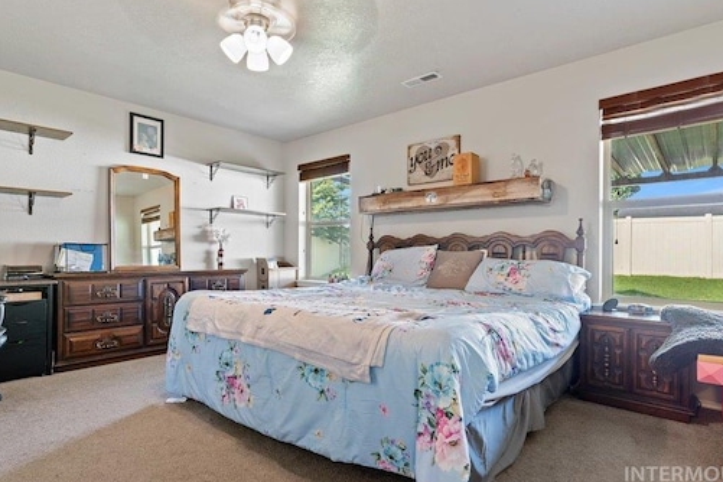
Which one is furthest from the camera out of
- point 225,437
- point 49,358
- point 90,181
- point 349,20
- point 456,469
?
point 90,181

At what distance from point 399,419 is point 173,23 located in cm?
272

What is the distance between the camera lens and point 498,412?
183cm

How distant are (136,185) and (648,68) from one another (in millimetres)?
4559

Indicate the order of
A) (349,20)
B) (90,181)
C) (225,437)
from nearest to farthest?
(225,437) → (349,20) → (90,181)

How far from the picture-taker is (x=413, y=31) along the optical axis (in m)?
2.81

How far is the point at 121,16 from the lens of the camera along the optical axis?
2.57m

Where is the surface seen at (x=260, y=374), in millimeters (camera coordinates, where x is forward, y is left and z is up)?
(2104, 525, -691)

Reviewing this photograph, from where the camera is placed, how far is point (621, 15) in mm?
2698

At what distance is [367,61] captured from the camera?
10.7 feet

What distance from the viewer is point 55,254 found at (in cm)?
360

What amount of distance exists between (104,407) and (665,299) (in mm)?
3925

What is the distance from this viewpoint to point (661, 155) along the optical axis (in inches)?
124

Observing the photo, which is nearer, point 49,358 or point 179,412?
point 179,412

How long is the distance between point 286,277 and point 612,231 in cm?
352

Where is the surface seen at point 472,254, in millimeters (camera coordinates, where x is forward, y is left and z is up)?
(3541, -930, -118)

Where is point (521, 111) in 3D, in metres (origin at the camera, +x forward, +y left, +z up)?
(3.63, -1.36, 1.10)

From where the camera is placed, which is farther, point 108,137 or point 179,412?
point 108,137

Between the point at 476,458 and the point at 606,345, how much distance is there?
1.60 meters

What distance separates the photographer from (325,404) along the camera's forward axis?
71.7 inches

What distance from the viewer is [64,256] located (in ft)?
11.5

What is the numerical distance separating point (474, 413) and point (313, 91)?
3193 millimetres

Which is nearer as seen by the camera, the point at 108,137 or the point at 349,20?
the point at 349,20
